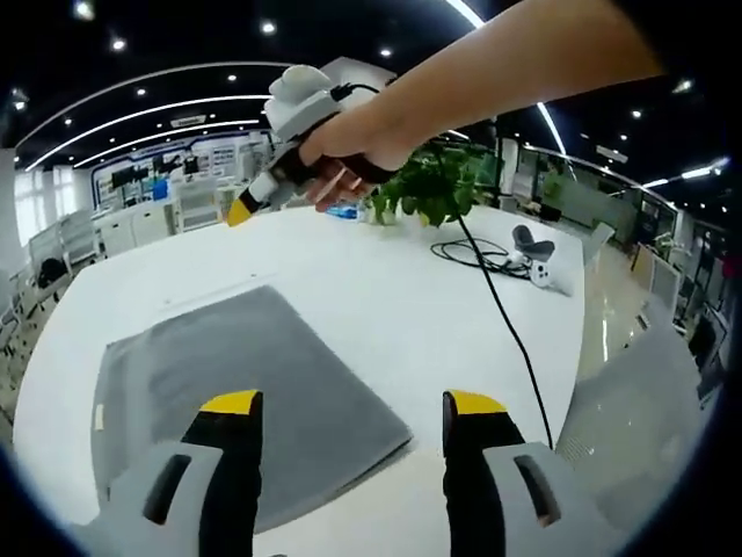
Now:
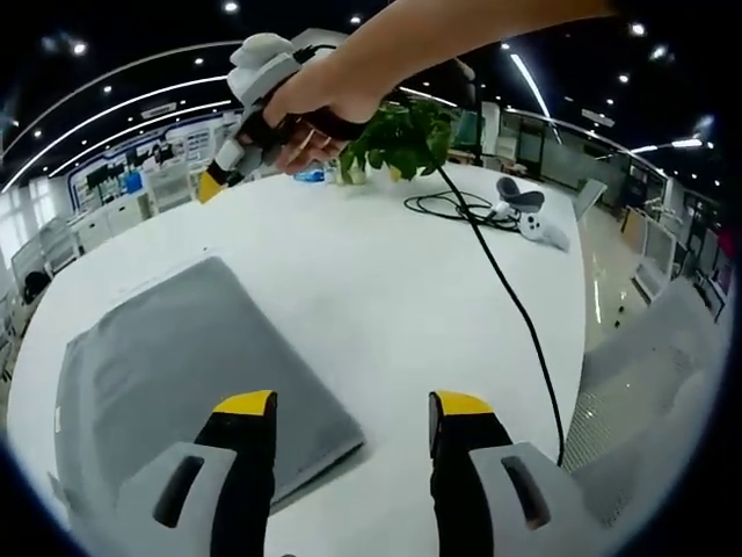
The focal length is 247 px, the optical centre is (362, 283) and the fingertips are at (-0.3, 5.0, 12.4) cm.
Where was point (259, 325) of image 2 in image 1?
[313, 346]
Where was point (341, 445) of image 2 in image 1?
[391, 442]
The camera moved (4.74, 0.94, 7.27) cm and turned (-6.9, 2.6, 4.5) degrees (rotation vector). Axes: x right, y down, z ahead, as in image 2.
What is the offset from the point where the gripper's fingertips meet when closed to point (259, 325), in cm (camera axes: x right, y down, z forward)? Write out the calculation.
Match in image 1: (313, 346)
Lens distortion: too large to triangulate
Depth by eye ≈ 25.2 cm
Right of the camera ≈ -11.4 cm
Down from the camera ≈ 4.6 cm
From the fingertips = (right, down, depth) − fingertips = (-11.4, 4.6, 25.2) − (-0.3, 5.0, 12.4) = (-11.1, -0.4, 12.8) cm
If I closed now, would that point be between the fingertips? no
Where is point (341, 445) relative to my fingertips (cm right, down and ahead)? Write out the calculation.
Match in image 1: (391, 442)
Lens distortion: too large to triangulate
Depth by eye ≈ 15.2 cm
Right of the camera ≈ -1.5 cm
Down from the camera ≈ 11.8 cm
From the fingertips = (right, down, depth) − fingertips = (-1.5, 11.8, 15.2) − (-0.3, 5.0, 12.4) = (-1.2, 6.8, 2.8) cm
If I closed now, would that point be between the fingertips? no
